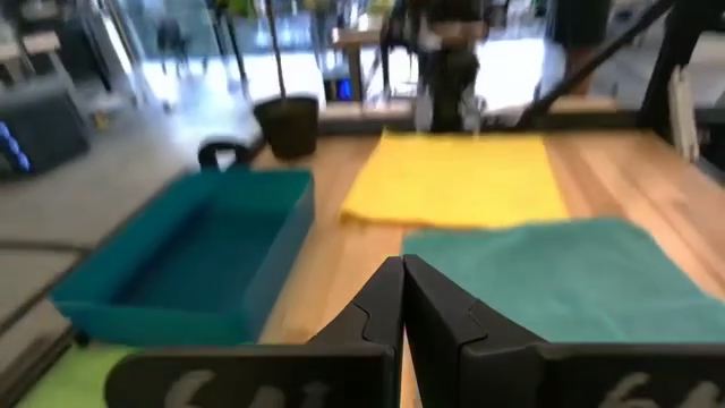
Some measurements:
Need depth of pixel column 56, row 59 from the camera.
341.7 cm.
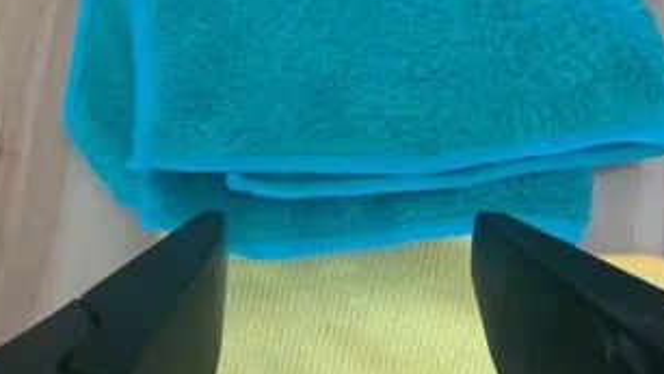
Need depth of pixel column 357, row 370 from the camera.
20.8 cm.
